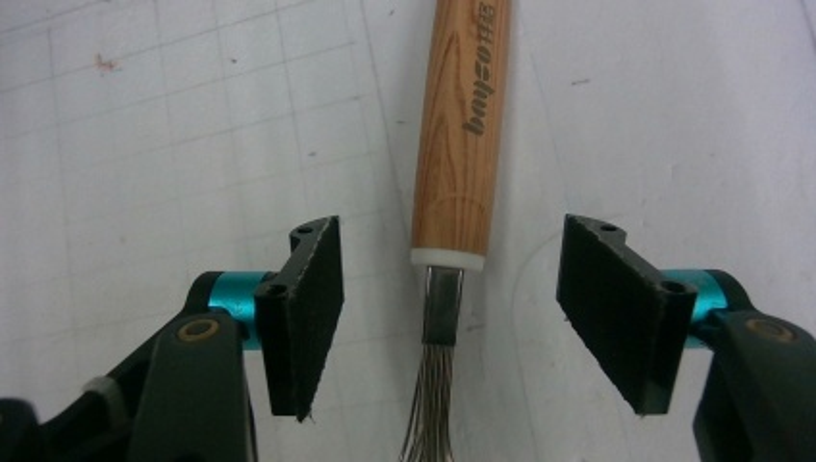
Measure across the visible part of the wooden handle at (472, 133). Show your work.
True span ≈ 2.1 cm
Edge pixels: (421, 128), (500, 136)
Apparent span = sqrt((500 - 421)^2 + (136 - 128)^2) = 79 px
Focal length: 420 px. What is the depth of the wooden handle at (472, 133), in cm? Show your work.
Distance = focal length * true span / apparent span = 420 * 2.1 / 79 = 11.2 cm
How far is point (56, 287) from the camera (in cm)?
15.2
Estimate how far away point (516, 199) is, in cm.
12.5
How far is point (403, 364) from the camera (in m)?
0.127
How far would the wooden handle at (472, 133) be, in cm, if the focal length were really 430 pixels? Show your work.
Distance = focal length * true span / apparent span = 430 * 2.1 / 79 = 11.4 cm
